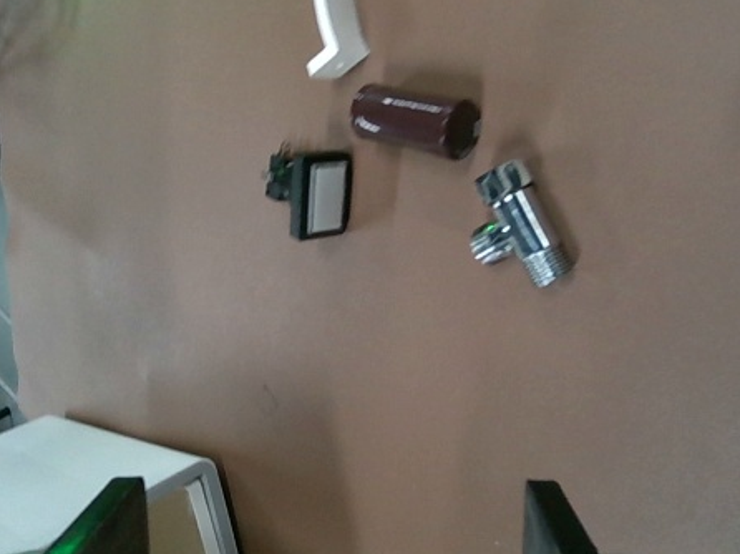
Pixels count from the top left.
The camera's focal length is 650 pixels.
Relative to the gripper, is the metal fitting at pixel (523, 231) on the left?
Answer: Nope
What's the z-distance of the metal fitting at pixel (523, 231) from the camera?
Answer: 290 millimeters
camera image wise should i go up or down to be aiming at the metal fitting at pixel (523, 231)
Answer: Up
